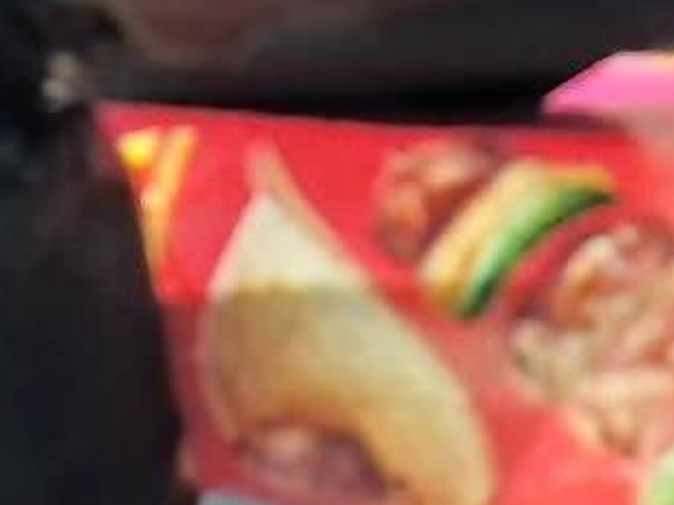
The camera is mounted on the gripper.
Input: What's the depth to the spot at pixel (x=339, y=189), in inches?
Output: About 2.8 in.
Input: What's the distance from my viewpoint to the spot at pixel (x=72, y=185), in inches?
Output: About 2.4 in.
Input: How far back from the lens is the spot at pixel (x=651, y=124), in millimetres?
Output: About 68 mm.
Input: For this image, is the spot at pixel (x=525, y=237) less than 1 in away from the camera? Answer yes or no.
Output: No.
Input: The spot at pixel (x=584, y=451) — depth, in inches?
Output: About 2.8 in.
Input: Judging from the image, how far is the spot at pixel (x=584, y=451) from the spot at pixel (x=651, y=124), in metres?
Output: About 0.036 m.
